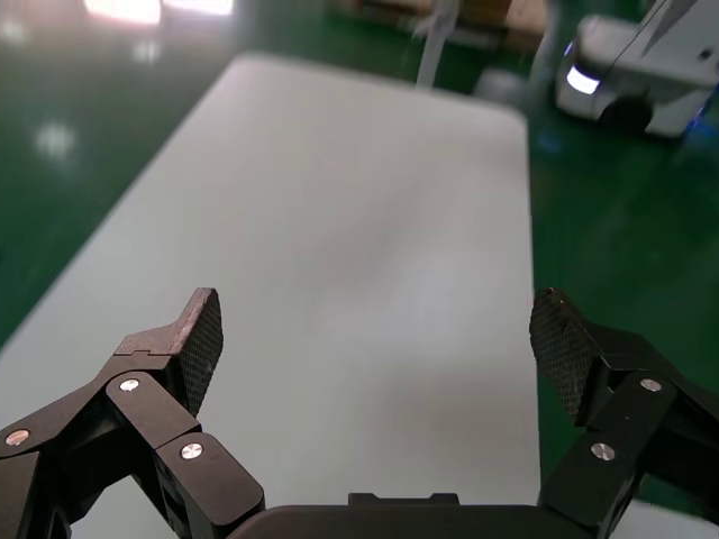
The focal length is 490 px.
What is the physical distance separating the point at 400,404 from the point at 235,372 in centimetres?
17.4

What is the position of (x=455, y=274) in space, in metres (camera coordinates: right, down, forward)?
(0.124, 0.007, 0.643)

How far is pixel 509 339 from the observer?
0.601 m

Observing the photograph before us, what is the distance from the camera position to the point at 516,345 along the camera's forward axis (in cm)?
59.9

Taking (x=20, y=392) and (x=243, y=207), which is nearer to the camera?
(x=20, y=392)

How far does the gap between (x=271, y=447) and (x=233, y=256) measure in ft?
0.744

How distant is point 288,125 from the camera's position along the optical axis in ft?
2.437

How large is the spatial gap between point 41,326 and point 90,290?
0.058 metres

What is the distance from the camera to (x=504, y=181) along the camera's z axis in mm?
788

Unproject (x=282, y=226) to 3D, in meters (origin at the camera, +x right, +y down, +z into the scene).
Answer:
(-0.098, -0.055, 0.618)

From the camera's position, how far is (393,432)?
1.616 feet

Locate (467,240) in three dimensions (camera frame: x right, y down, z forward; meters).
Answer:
(0.150, -0.040, 0.687)

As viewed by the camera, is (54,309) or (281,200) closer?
(54,309)

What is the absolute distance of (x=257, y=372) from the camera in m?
0.493

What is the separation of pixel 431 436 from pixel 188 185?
0.424 m

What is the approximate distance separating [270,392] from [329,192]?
0.303 metres

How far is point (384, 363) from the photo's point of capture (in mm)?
538

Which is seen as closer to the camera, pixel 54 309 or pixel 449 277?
pixel 54 309

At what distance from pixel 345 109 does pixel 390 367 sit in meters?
0.460

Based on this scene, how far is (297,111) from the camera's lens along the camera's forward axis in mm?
769

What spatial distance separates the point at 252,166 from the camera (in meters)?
0.669
